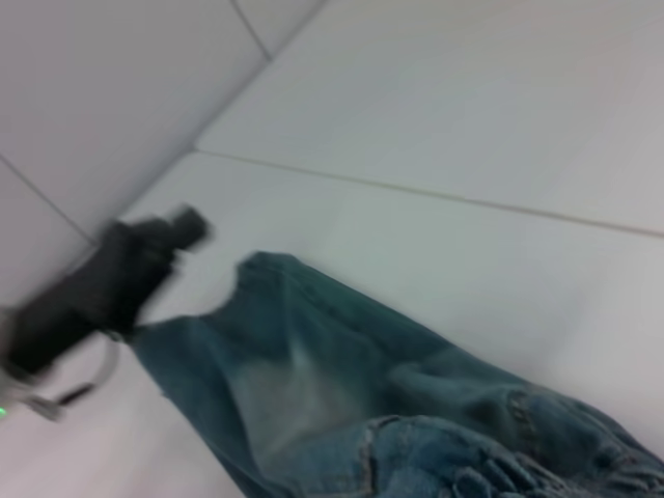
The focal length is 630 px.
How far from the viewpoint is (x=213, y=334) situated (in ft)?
1.877

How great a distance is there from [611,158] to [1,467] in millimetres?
628

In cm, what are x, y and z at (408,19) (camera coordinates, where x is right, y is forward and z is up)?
(9.3, 84.3, 30.9)

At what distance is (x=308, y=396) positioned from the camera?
0.470m

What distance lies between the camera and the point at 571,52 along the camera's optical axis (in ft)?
2.018

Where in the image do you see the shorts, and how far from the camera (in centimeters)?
(342, 385), 46.4 centimeters

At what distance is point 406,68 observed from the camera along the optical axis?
75.6 cm

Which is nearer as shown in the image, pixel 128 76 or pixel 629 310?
pixel 629 310

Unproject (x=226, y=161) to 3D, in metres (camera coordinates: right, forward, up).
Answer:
(-0.148, 0.834, 0.119)

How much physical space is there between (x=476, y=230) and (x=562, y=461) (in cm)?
22.1

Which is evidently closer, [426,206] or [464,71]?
[426,206]

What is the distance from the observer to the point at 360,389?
0.453m

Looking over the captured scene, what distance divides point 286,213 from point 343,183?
0.232ft

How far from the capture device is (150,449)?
1.748 feet

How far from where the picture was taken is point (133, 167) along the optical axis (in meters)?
0.890

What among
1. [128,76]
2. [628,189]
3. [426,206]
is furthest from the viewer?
[128,76]

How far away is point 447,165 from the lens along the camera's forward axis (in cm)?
59.2

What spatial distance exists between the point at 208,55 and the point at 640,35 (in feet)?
1.900
